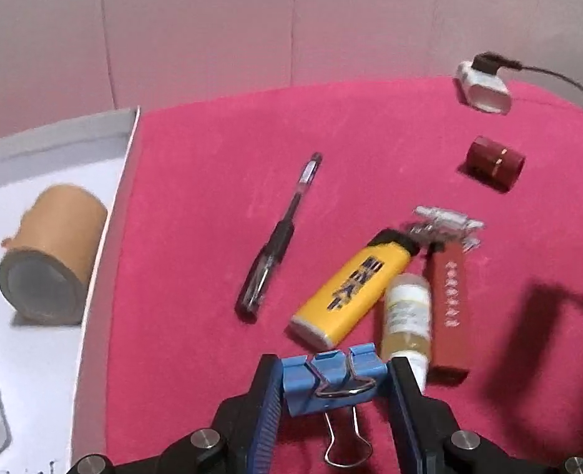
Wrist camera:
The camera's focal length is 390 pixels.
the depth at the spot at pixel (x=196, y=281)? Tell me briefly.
19.0 cm.

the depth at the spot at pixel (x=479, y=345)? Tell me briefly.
15.6 cm.

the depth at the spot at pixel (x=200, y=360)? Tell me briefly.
15.5 cm.

